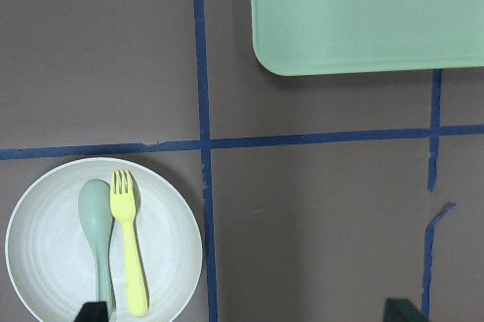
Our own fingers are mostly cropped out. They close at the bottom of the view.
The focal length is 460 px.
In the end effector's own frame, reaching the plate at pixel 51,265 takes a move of 18.8 centimetres left, 9.5 centimetres down and 30.7 centimetres forward.
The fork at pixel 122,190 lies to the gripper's left.
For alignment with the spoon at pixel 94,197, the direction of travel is left.
